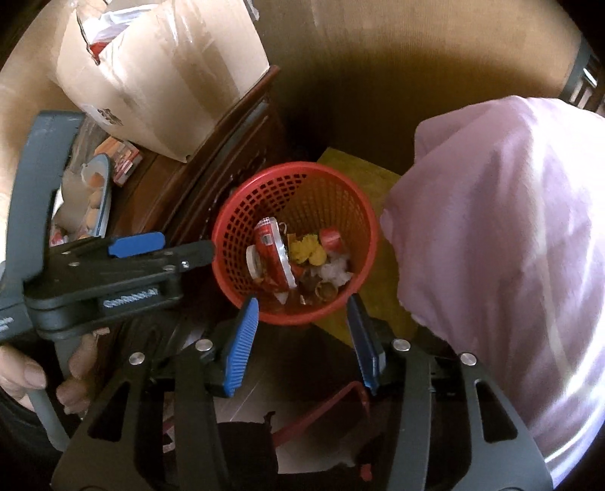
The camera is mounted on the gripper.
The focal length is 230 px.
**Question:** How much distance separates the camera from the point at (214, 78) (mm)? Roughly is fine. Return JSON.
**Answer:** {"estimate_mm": 208}

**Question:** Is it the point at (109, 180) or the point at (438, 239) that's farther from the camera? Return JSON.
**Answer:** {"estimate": "point at (109, 180)"}

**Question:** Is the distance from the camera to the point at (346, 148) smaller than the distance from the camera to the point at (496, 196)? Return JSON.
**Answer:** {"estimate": false}

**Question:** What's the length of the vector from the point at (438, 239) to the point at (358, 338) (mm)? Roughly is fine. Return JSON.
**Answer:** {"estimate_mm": 106}

